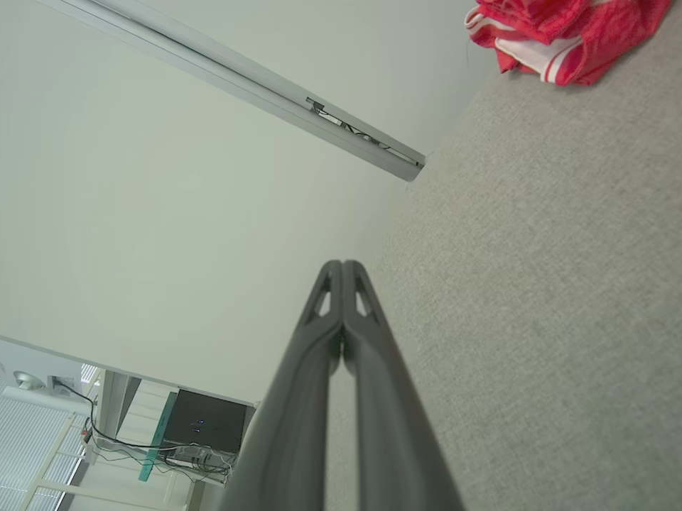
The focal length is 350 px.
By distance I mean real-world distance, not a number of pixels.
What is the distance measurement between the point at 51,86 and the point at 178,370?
2.818 ft

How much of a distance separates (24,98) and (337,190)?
0.604 metres

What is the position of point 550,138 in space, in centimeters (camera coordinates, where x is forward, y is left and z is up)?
(22.0, -13.5, 7.6)

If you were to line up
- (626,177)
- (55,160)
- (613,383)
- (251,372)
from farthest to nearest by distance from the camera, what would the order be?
(251,372) → (55,160) → (626,177) → (613,383)

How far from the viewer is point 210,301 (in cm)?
94.0

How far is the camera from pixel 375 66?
1.929ft

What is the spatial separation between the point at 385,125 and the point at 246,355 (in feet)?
2.627

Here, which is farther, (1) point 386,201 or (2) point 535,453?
(1) point 386,201

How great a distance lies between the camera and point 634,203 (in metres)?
0.156

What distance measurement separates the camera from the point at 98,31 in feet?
1.831

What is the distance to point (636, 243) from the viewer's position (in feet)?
0.492

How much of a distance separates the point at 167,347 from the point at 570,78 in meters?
1.155

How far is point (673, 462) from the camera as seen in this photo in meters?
0.115

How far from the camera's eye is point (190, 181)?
2.363 ft

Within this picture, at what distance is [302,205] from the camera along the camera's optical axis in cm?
75.5

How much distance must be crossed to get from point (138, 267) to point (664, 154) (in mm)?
967

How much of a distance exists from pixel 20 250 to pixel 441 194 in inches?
39.85

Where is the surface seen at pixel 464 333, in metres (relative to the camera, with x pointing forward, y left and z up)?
(0.223, -0.080, -0.050)

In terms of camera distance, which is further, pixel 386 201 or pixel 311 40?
pixel 386 201

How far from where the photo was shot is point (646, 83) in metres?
0.171

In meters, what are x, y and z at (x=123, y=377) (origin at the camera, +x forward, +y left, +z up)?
(1.261, 0.792, -0.442)

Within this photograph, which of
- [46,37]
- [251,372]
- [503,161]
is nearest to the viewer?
[503,161]

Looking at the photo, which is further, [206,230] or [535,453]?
[206,230]
